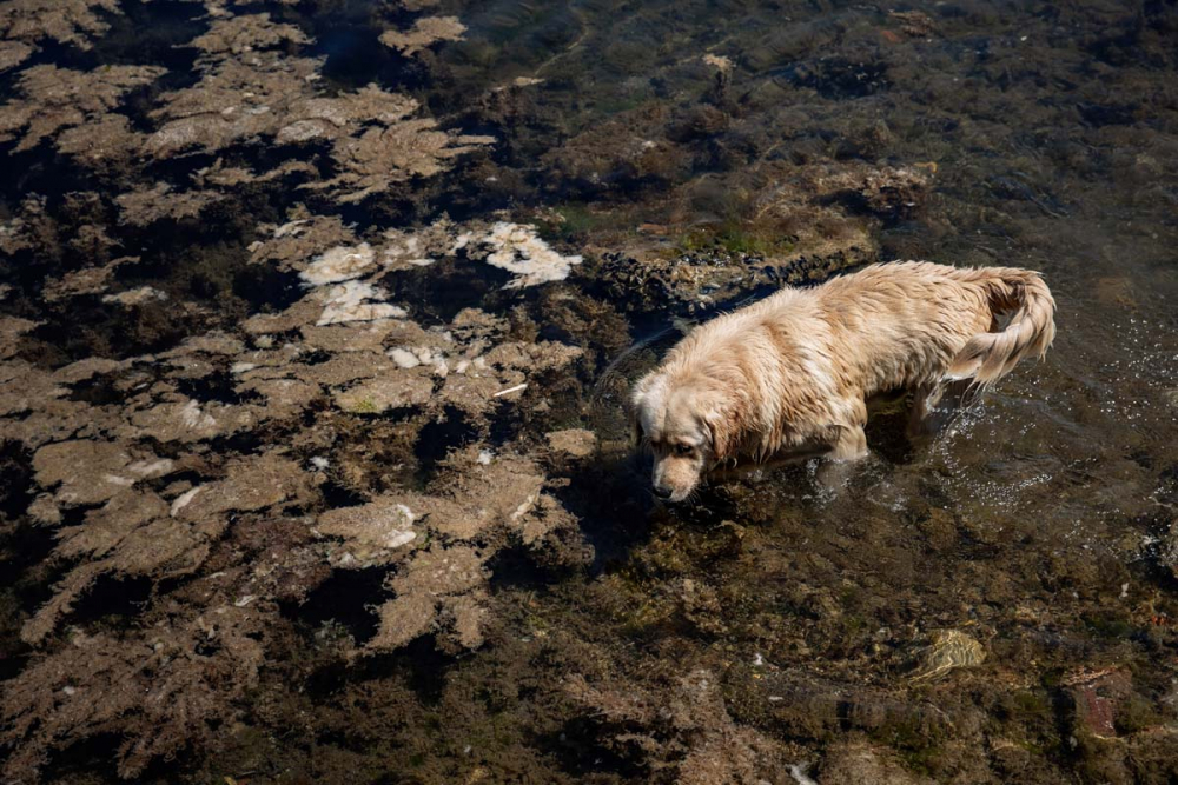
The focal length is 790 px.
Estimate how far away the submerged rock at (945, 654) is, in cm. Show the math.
Edge pixels: (914, 672), (986, 653)
Actual size ≈ 36.0 cm
Apparent size = √((986 − 914)² + (672 − 653)²) = 74 px
Depth = focal length × actual size ÷ apparent size = 790 × 36.0 ÷ 74 = 384.3 cm
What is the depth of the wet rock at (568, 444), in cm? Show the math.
Edge pixels: (546, 440), (597, 440)
Actual size ≈ 34.0 cm
Apparent size = 597 − 546 = 51 px
Depth = focal length × actual size ÷ apparent size = 790 × 34.0 ÷ 51 = 526.7 cm
